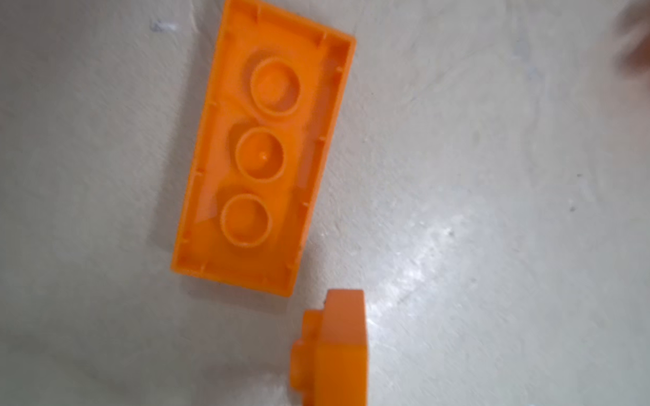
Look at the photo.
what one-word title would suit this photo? bricks
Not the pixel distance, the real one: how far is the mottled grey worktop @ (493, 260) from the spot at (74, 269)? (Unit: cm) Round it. About 13 centimeters.
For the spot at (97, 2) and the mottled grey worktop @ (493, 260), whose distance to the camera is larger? The mottled grey worktop @ (493, 260), by depth.
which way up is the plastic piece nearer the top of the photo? upside down, underside showing
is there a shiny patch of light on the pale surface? yes, there's a bright patch of glare on it.
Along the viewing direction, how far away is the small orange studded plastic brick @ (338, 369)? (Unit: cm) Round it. Depth: 6 centimeters.
